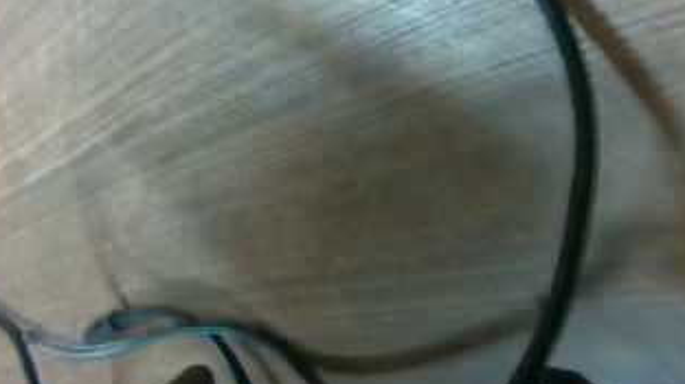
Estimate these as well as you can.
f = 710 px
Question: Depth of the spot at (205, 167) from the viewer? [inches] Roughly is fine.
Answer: The depth is 8in.

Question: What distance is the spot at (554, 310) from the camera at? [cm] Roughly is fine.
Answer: It's 12cm away.

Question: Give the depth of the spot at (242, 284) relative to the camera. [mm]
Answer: It's about 188mm away.

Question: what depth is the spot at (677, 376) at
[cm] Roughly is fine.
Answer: Around 11cm.

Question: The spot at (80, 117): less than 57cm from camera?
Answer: Yes

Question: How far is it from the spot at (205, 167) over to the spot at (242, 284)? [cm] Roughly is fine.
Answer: That's roughly 3cm.

